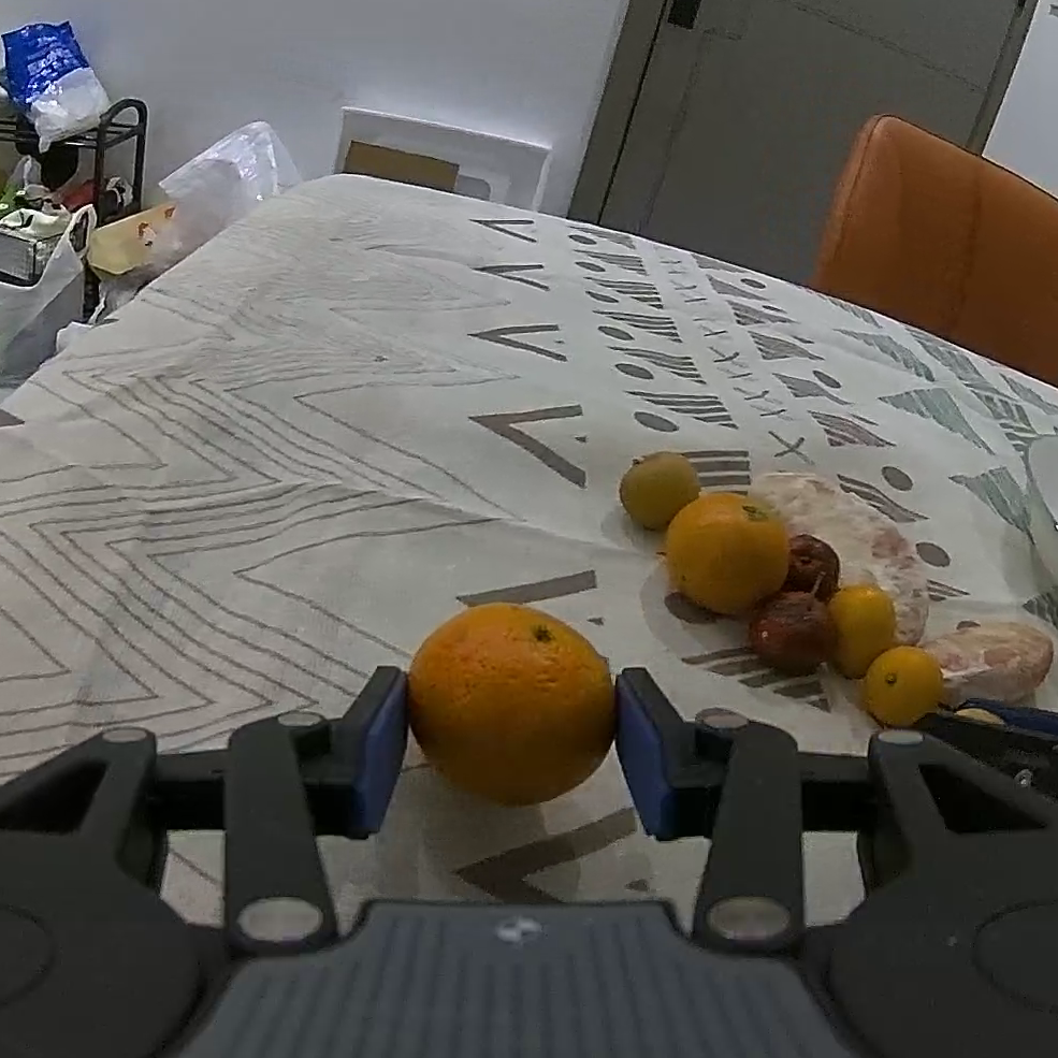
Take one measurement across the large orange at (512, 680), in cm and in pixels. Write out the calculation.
Physical size ≈ 3.8 cm
Endpoints: (512, 604), (512, 807)
Size in pixels = 807 - 604 = 203 px
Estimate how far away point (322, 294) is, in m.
0.352
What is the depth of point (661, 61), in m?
1.489
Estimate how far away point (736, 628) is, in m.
0.241
